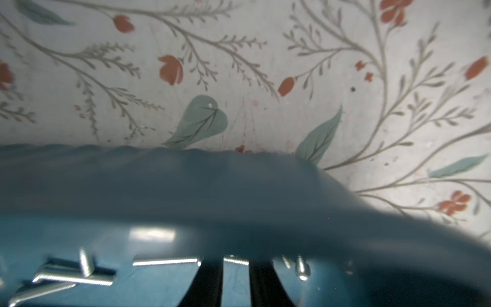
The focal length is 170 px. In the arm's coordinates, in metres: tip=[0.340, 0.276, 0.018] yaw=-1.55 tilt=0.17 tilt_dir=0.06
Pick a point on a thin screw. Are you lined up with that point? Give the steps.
Thin screw: pixel (41, 290)
Spot straight below the gripper: (239, 235)
Offset right in the image ≈ -0.126 m
Offset up in the image ≈ -0.036 m
Image right, in the arm's axes = (cos(yaw), sin(yaw)) = (cos(-1.55), sin(-1.55)) = (0.021, -1.000)
Image up, in the arm's axes = (-sin(yaw), cos(yaw)) = (1.000, 0.021)
Move = offset right · image right + offset up · image up = -0.126 · (0.021, -1.000) + (-0.036) · (1.000, 0.021) = (-0.039, 0.125) m
Goal = tip + move = (0.340, 0.276) + (-0.039, 0.125) = (0.301, 0.401) m
Distance to move = √((-0.039)² + 0.125²) = 0.131 m
Lined up (within 0.02 m)? 0.131 ≥ 0.02, so no
